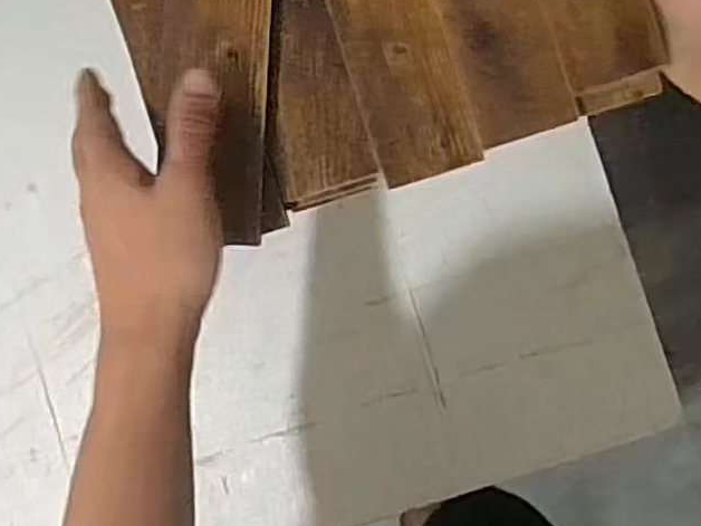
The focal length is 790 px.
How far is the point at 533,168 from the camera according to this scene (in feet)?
2.127

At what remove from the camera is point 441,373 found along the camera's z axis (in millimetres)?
673

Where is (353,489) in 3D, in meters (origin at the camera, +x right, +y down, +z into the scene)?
(0.003, 0.186, 0.674)

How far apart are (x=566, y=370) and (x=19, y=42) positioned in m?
0.531

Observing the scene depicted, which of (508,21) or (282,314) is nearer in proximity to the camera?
(508,21)

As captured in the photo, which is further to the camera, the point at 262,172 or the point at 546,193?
the point at 546,193

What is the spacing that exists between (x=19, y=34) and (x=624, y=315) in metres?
0.554

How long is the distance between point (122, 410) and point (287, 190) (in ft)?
0.523

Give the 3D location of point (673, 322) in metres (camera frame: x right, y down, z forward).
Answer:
(0.632, 0.113, 1.544)

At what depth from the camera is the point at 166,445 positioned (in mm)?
382

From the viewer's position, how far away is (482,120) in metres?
0.458

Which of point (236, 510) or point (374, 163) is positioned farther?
point (236, 510)

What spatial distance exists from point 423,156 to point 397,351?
251mm

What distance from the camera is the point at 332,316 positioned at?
670 millimetres

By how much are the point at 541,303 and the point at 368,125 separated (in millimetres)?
281

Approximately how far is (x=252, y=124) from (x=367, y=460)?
0.339m

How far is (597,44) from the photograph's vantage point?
0.449 m

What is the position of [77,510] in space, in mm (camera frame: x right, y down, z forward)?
(-123, 111, 372)

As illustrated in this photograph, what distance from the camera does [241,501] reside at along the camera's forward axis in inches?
26.64

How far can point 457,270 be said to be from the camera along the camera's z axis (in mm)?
667

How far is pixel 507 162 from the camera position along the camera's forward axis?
2.136ft
